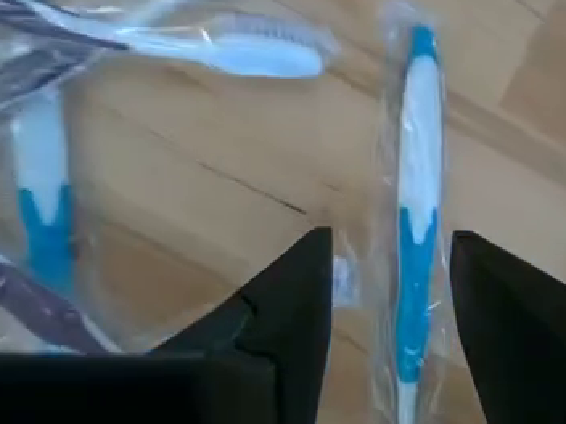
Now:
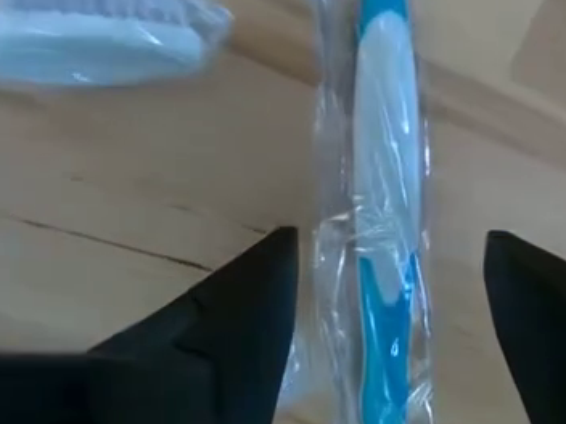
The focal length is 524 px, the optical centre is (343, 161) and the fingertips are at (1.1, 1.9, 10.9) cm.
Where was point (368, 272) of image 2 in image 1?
[404, 217]
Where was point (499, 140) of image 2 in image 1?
[493, 148]
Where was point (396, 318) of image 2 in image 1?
[422, 255]
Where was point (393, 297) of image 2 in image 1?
[421, 238]
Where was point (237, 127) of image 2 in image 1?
[330, 117]
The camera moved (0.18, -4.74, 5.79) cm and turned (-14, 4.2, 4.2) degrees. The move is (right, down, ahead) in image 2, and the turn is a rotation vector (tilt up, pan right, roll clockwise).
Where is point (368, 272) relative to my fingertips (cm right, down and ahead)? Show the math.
Same point in image 1: (404, 217)
Lens distortion: small
With the camera's turn undone = (404, 217) rotated by (14, -4.2, -4.2) degrees = (365, 85)
Shift in y = 85 - 272 = -187 px
Pixels from centre = 85 - 161 = -76 px
Depth = (focal length · move down - pixels from centre · move ahead) / shift = (524 · (-4.74) - (-76) · 5.79) / (-187) = (-2483.76 - (-440.04)) / (-187) = -2043.72 / (-187) = 10.9 cm
Right of the camera = (x - centre x) · depth / focal length = (368 - 343) · 10.9 / 524 = 0.5 cm
Down from the camera = (y - centre y) · depth / focal length = (272 - 161) · 10.9 / 524 = 2.3 cm
From the fingertips = (right, down, depth) - fingertips = (0.5, 2.3, 10.9) - (1.1, 1.9, 10.9) = (-0.6, 0.4, 0.0) cm
Is that point where the fingertips would close? yes
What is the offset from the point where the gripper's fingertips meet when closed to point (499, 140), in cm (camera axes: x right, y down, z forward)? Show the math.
Same point in image 1: (493, 148)
Lens distortion: small
With the camera's turn undone = (493, 148) rotated by (14, -4.2, -4.2) degrees = (451, 8)
Shift in y = 8 - 140 = -132 px
Pixels from centre = 8 - 161 = -153 px
Depth = (focal length · move down - pixels from centre · move ahead) / shift = (524 · (-4.74) - (-153) · 5.79) / (-132) = (-2483.76 - (-885.87)) / (-132) = -1597.89 / (-132) = 12.1 cm
Right of the camera = (x - centre x) · depth / focal length = (499 - 343) · 12.1 / 524 = 3.6 cm
Down from the camera = (y - centre y) · depth / focal length = (140 - 161) · 12.1 / 524 = -0.5 cm
From the fingertips = (right, down, depth) - fingertips = (3.6, -0.5, 12.1) - (1.1, 1.9, 10.9) = (2.5, -2.4, 1.2) cm
Is that point where the fingertips would close? no
